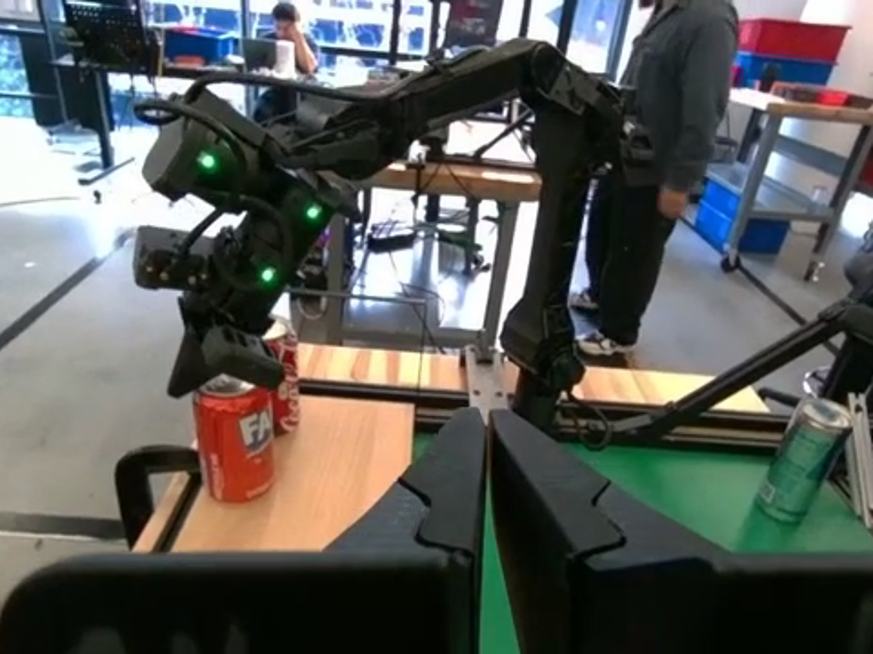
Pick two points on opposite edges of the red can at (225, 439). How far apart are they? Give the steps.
Physical span: about 6.4 cm
Endpoints: (198, 440), (272, 438)
Span in the image = sqrt((272 - 198)^2 + (440 - 438)^2) = 74 px
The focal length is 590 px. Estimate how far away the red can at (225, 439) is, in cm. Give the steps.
Distance = focal length * physical span / span in the image = 590 * 6.4 / 74 = 51.0 cm
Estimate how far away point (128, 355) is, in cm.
229.1
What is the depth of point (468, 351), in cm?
90.4
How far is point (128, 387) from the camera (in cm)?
209.9
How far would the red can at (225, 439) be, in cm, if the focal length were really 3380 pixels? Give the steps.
Distance = focal length * physical span / span in the image = 3380 * 6.4 / 74 = 292.3 cm
